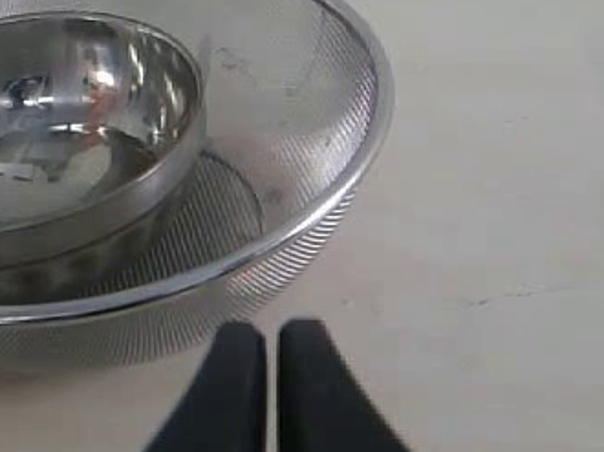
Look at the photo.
Please tell me the depth of the strainer at pixel x=301, y=107 as seen from the camera. [centimeters] Round it. Write numbers in words.
thirty-four centimetres
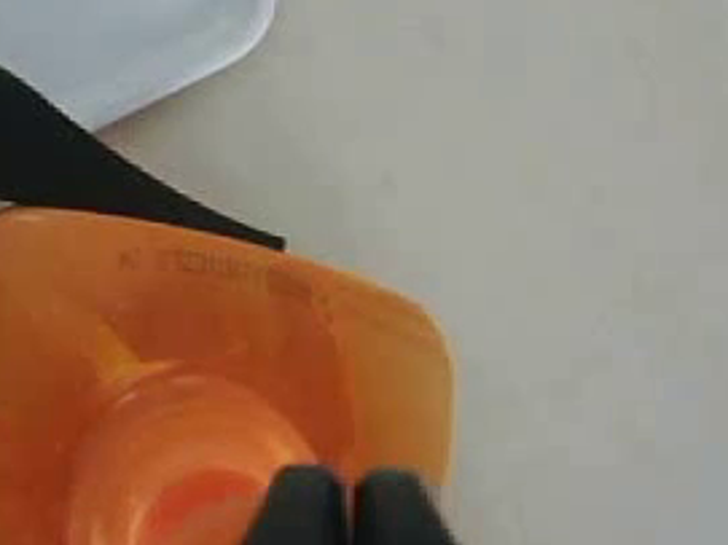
Please tell me the depth of the surface at x=656, y=468 as seen from the camera. [centimeters] Round it. Write numbers in words.
thirty-nine centimetres
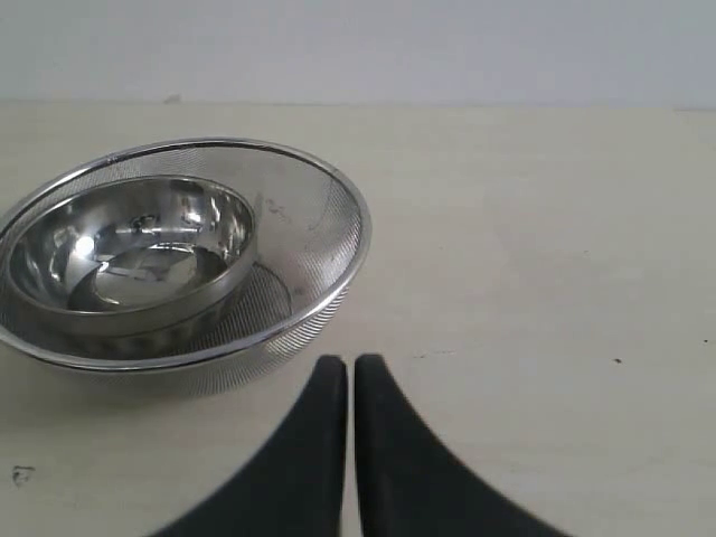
Please tell me the depth of the smaller shiny steel bowl at pixel x=134, y=252 as seen from the camera. [centimeters] Round it. Write numbers in words.
thirty-three centimetres
